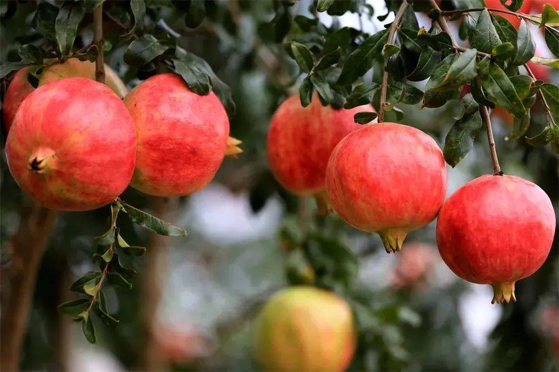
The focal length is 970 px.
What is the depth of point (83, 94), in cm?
59.6
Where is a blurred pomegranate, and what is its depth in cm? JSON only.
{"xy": [413, 266], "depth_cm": 133.4}
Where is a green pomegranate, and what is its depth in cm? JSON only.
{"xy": [305, 332], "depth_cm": 95.6}
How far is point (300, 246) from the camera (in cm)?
101.7
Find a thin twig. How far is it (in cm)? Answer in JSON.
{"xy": [99, 43], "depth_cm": 64.2}
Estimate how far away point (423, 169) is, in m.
0.610
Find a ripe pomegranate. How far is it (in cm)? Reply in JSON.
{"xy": [71, 144], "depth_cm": 58.5}
